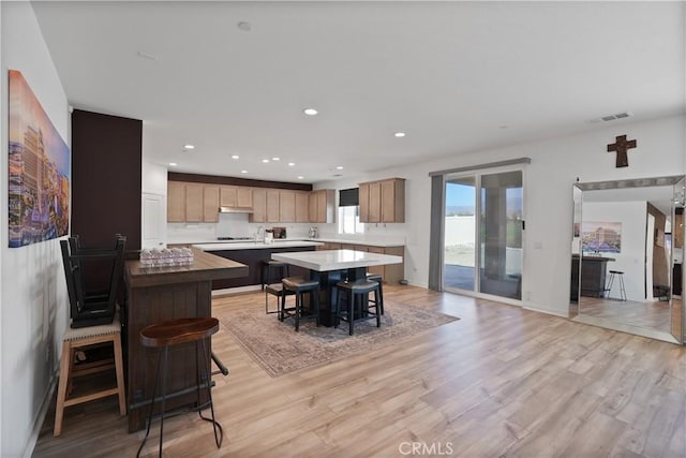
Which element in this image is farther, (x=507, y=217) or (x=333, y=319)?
(x=507, y=217)

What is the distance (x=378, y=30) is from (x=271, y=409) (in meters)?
2.72

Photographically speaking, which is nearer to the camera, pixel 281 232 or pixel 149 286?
pixel 149 286

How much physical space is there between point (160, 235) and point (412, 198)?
571 centimetres

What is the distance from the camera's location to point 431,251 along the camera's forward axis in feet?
20.9

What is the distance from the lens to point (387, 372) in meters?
2.89

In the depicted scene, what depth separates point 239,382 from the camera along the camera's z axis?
2730mm

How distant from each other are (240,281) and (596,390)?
205 inches

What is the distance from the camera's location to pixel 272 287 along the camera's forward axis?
4328 mm

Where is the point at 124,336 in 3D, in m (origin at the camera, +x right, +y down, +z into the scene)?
(-1.78, 0.88, 2.65)

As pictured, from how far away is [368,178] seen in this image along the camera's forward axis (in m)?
8.12

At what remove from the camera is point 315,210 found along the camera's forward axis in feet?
31.7

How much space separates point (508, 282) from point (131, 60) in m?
5.75

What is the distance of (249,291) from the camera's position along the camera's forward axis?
6.09 metres

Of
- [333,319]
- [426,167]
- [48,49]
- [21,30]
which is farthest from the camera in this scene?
[426,167]

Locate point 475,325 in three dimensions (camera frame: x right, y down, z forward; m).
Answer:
(1.72, 1.25, 4.21)

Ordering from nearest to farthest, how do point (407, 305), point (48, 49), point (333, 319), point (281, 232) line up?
point (48, 49) < point (333, 319) < point (407, 305) < point (281, 232)

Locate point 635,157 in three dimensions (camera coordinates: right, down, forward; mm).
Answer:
(3641, -895, 4047)

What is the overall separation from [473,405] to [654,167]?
3784 millimetres

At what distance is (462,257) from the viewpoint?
6086 millimetres

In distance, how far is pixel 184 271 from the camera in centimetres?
213

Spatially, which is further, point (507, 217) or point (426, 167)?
point (426, 167)

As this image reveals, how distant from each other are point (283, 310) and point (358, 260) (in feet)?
3.86
